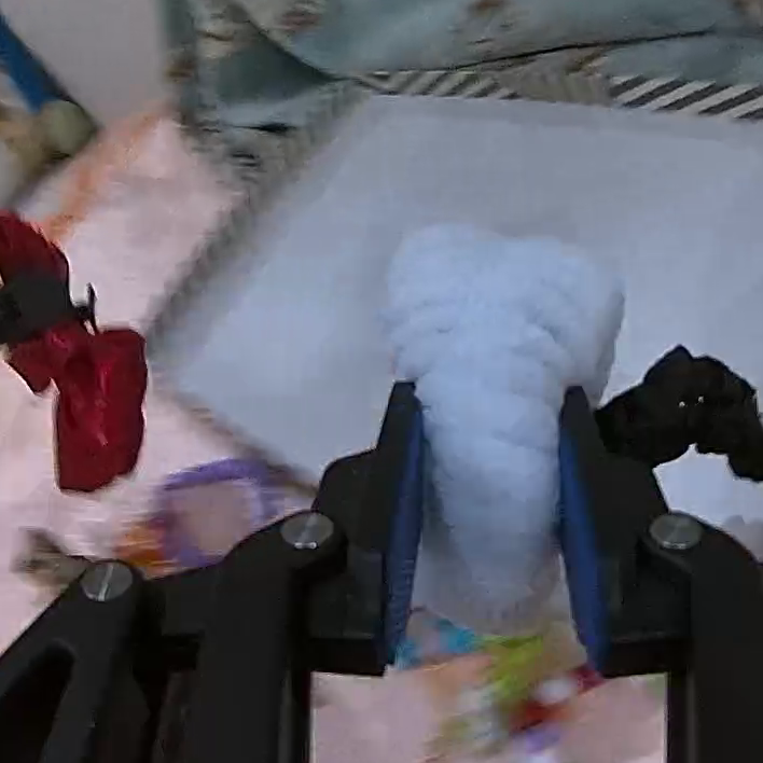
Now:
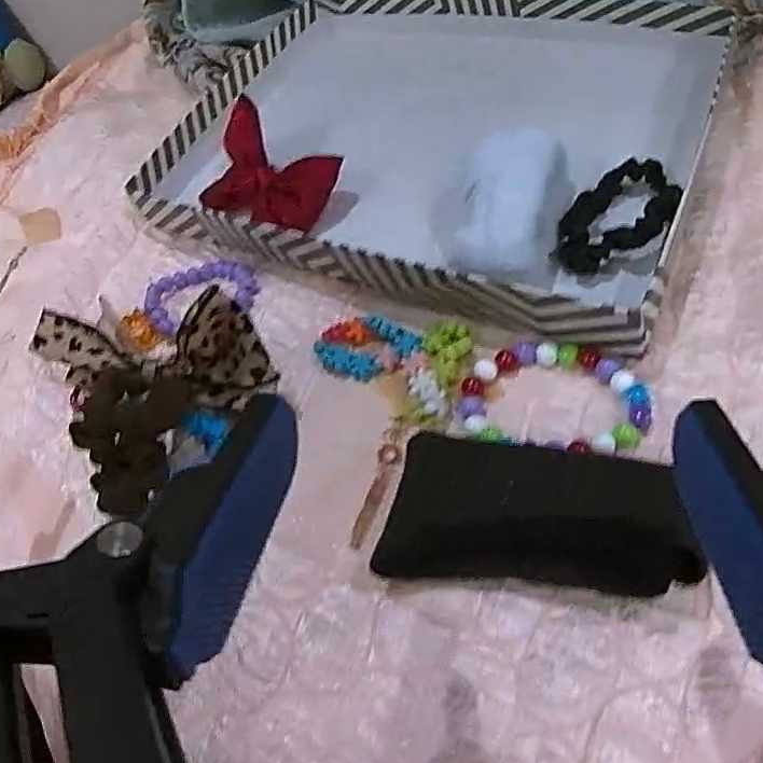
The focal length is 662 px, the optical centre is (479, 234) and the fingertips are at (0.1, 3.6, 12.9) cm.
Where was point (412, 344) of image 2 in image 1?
[461, 641]
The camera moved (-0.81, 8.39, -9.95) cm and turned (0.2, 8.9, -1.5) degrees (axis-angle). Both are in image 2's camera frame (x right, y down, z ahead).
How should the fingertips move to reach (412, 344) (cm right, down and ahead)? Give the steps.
Match in image 1: (461, 641)
Lens distortion: too large to triangulate
Estimated depth ~ 27.9 cm
Right of the camera = (x - centre x) * depth / focal length = (412 - 479) * 27.9 / 662 = -2.8 cm
Down from the camera = (y - centre y) * depth / focal length = (344 - 234) * 27.9 / 662 = 4.6 cm
From the fingertips = (right, down, depth) - fingertips = (-2.8, 4.6, 27.9) - (0.1, 3.6, 12.9) = (-2.9, 1.0, 15.0) cm
Is that point where the fingertips would close? no
